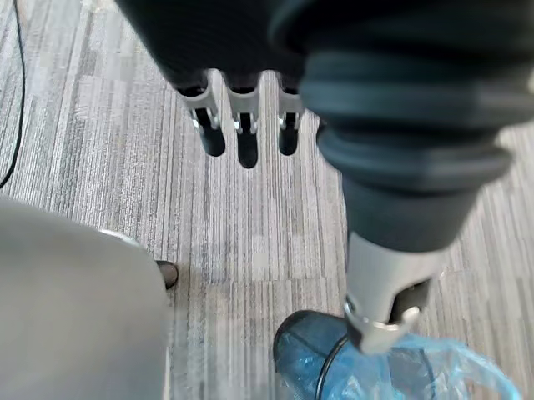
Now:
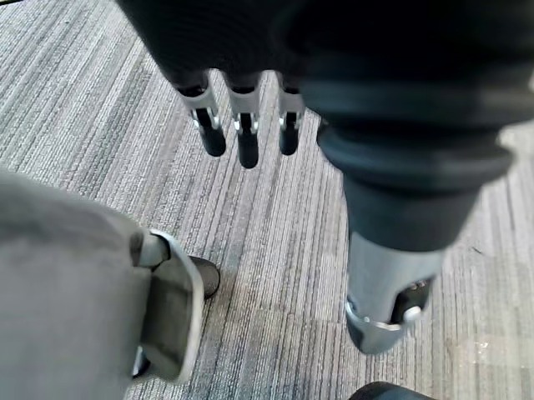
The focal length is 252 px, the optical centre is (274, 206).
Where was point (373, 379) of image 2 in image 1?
[297, 310]
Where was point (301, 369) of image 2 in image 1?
[246, 315]
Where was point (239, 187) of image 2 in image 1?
[179, 202]
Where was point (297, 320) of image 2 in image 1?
[238, 285]
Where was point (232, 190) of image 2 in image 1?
[173, 205]
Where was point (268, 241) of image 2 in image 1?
[208, 237]
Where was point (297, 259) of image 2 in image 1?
[232, 244]
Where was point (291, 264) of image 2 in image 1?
[228, 249]
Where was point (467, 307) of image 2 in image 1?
hidden
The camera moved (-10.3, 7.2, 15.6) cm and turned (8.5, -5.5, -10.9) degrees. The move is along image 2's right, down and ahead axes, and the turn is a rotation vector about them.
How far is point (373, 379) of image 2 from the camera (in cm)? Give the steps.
In image 1: (297, 310)
Lens distortion: small
Corrected for the turn = (297, 310) rotated by (-8.5, 5.5, 10.9) degrees = (299, 363)
Shift in x = 299 - 373 = -74 px
Pixels from centre = 299 - 274 = 25 px
Depth = (focal length * move right - pixels from centre * move ahead) / shift = (252 * (-10.3) - 25 * 15.6) / (-74) = (-2595.6 - 390) / (-74) = -2985.6 / (-74) = 40.3 cm
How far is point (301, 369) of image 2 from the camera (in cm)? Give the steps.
In image 1: (246, 315)
Lens distortion: small
Corrected for the turn = (246, 315) rotated by (-8.5, 5.5, 10.9) degrees = (244, 355)
Shift in x = 244 - 301 = -57 px
Pixels from centre = 244 - 274 = -30 px
Depth = (focal length * move right - pixels from centre * move ahead) / shift = (252 * (-10.3) - (-30) * 15.6) / (-57) = (-2595.6 - (-468)) / (-57) = -2127.6 / (-57) = 37.3 cm
